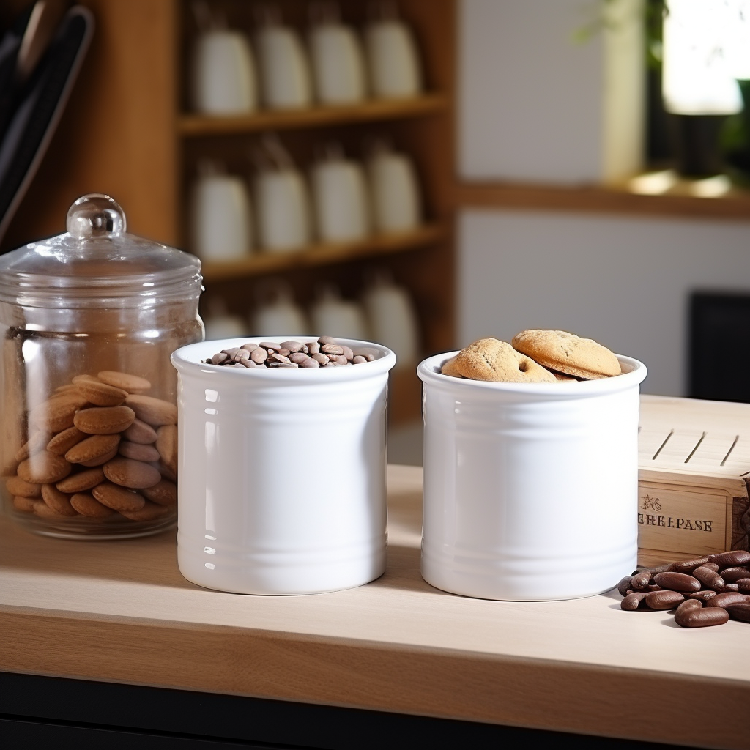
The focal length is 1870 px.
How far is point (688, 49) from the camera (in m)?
2.556
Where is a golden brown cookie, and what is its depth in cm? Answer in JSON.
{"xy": [567, 353], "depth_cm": 97.5}
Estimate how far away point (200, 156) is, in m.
2.353
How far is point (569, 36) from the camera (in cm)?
255.8
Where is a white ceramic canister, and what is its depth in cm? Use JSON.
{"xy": [282, 472], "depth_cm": 96.8}
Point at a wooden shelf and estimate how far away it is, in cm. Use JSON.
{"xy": [312, 116], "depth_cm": 237.9}
